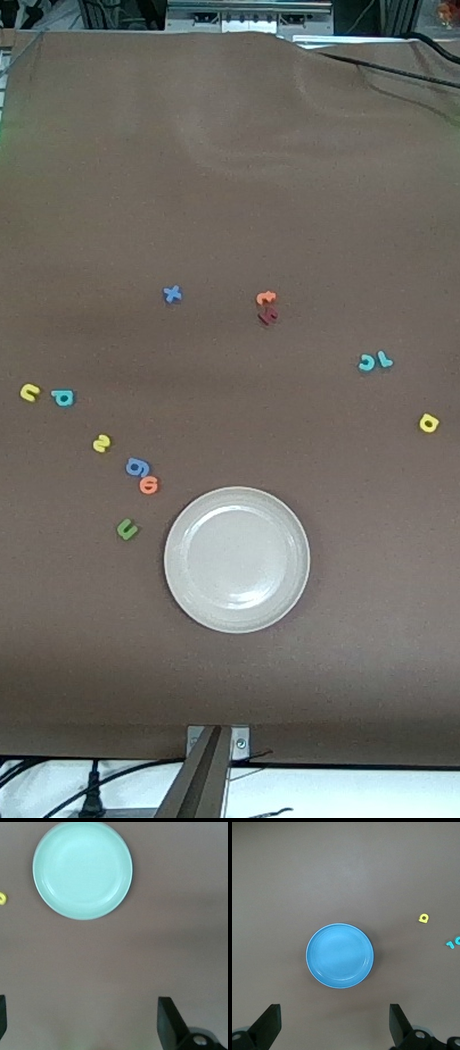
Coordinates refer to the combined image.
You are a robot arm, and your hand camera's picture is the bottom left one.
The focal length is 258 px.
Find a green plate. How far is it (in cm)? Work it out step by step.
Position in the image: (82, 868)
Opposite edges: (32, 869), (132, 869)
Apparent span = 132 - 32 = 100 px
Actual span ≈ 19.9 cm
Depth = focal length × actual span / apparent span = 258 × 19.9 / 100 = 51.3 cm
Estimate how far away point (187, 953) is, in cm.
58.5
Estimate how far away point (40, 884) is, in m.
0.527
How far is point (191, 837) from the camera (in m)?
0.518
